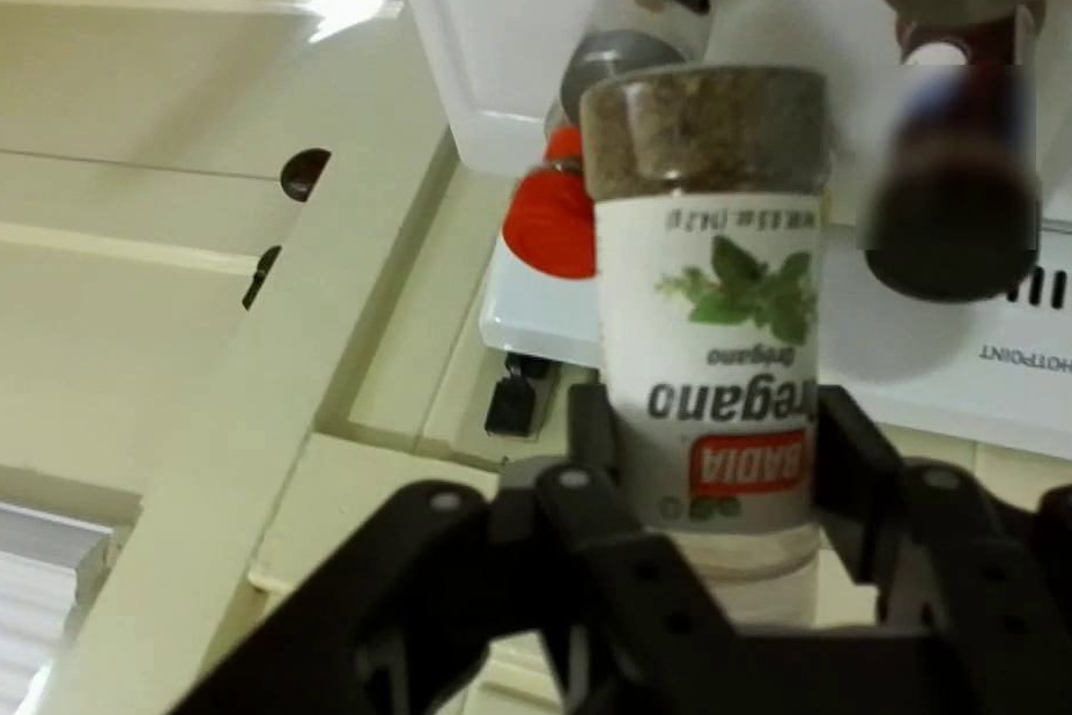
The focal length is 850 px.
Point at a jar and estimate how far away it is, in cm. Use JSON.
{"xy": [955, 204], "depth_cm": 25.6}
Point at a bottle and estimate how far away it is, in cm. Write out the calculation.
Location: (704, 134)
Opposite edges: (601, 345), (815, 345)
Size in the image = 815 − 601 = 214 px
Physical size ≈ 3.7 cm
Distance from the camera = focal length × physical size ÷ size in the image = 850 × 3.7 ÷ 214 = 14.7 cm
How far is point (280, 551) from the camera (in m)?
0.52
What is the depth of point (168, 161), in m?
0.93
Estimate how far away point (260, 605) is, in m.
0.53
